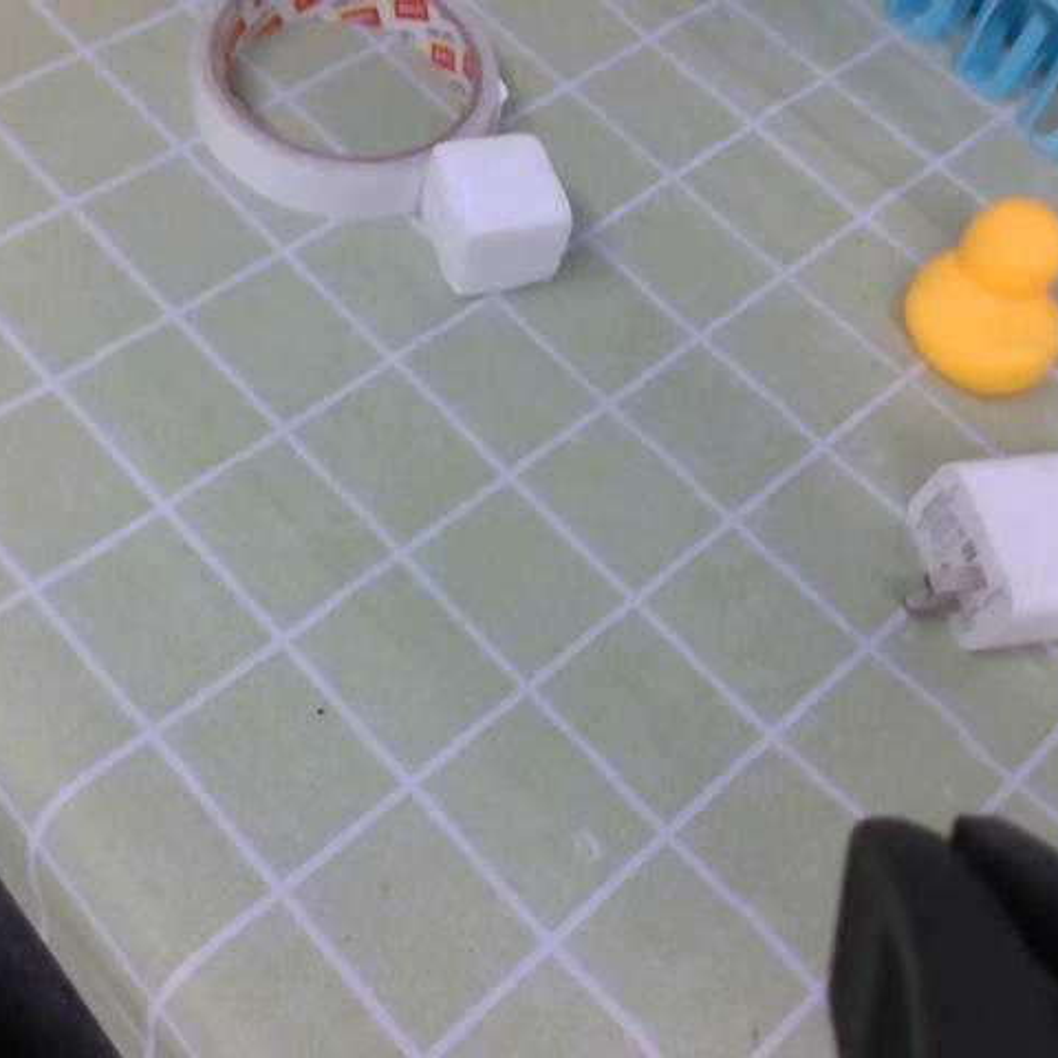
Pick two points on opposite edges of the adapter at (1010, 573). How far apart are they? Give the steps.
True size ≈ 4.9 cm
Edges: (1010, 459), (1010, 644)
Size in the image = 644 - 459 = 185 px
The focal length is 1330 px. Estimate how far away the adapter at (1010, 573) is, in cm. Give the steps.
Depth = focal length · true size / size in the image = 1330 · 4.9 / 185 = 35.2 cm
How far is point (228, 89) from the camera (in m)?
0.409
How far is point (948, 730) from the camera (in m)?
0.351
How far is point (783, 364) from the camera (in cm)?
40.4
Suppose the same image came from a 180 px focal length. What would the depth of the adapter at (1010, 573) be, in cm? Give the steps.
Depth = focal length · true size / size in the image = 180 · 4.9 / 185 = 4.8 cm
